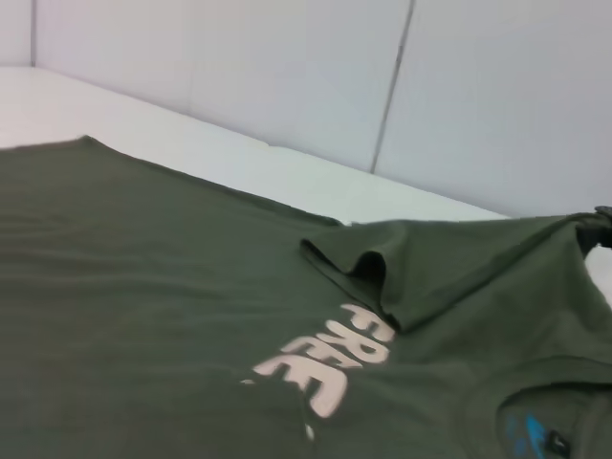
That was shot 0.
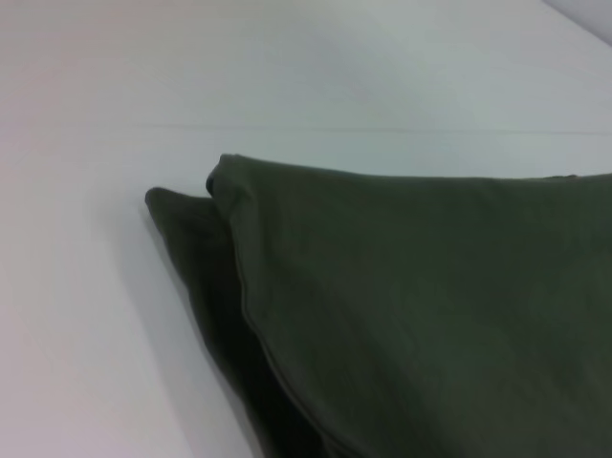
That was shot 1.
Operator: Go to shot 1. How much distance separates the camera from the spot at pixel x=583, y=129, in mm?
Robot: approximately 598 mm
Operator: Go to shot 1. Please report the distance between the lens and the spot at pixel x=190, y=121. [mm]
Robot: approximately 391 mm
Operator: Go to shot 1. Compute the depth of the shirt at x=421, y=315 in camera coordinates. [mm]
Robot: approximately 306 mm
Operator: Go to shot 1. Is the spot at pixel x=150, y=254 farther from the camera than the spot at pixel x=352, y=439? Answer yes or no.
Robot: yes
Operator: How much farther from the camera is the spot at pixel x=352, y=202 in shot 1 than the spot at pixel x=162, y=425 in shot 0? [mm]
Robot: 54 mm
